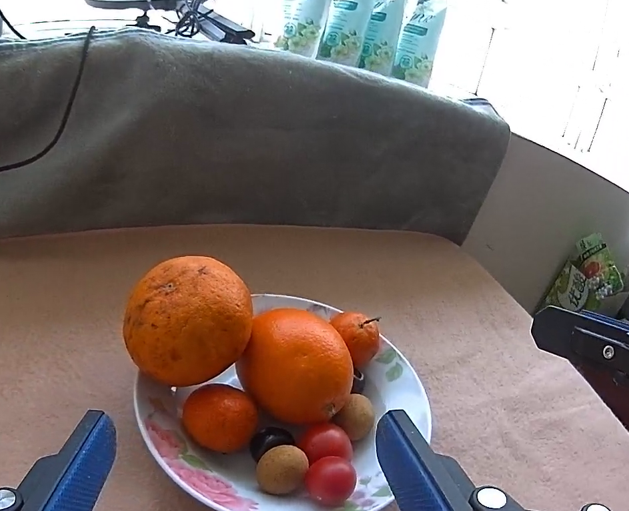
If I'm looking through this camera, how far away is the plate near 415,397 (inches)? Leave out the unit.
9.8
Give me the depth of the point at 331,475. [inches] Leave out the unit.
6.9
Would the point at 381,238 be farther from the viewpoint than the point at 171,121? Write 1 for yes and 0 for no.
1
What's the camera's distance to the point at 262,95 (inches)? Leave out the unit.
13.5
Let me know the depth of the point at 421,165. [inches] Leave out the unit.
18.2
Has the point at 427,427 got more than 20 in of space between it and the camera? Write 1 for yes and 0 for no.
0
